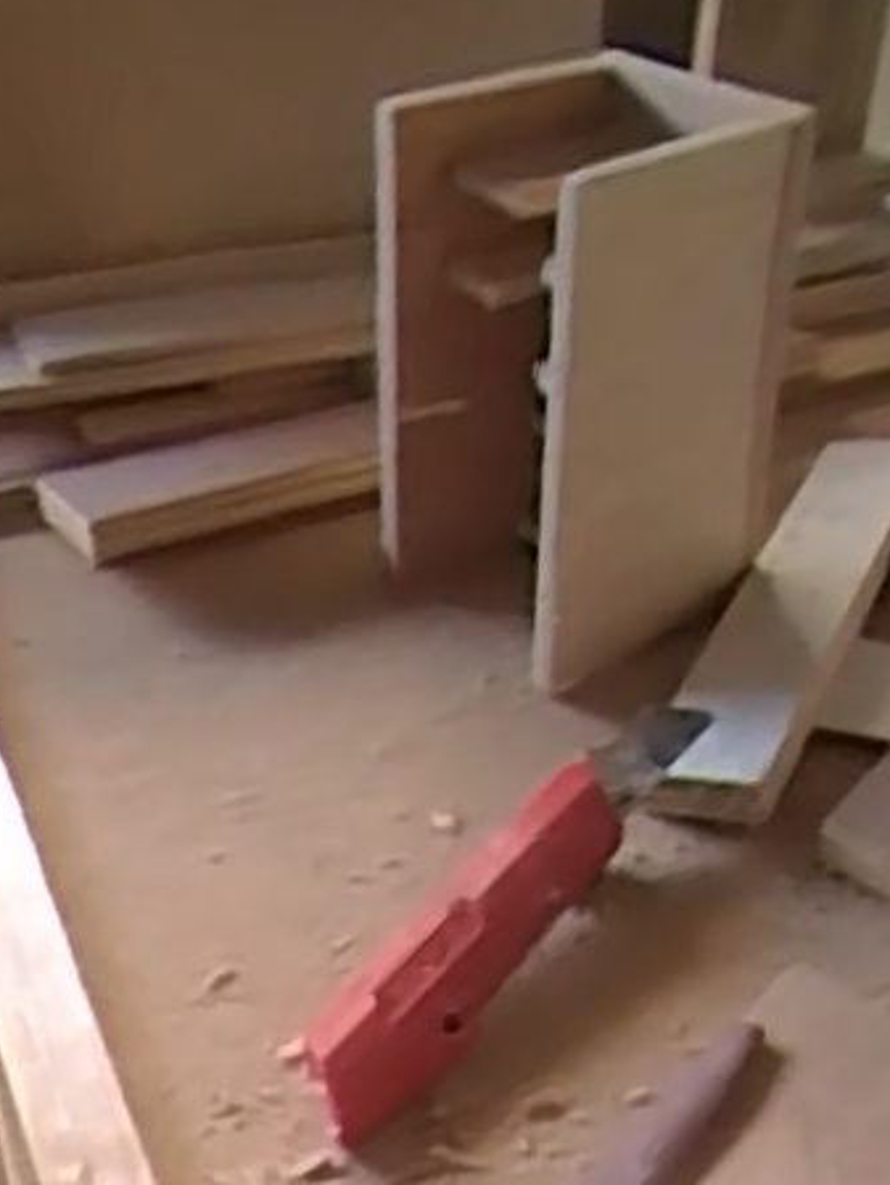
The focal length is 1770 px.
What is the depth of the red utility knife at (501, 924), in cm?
47.8
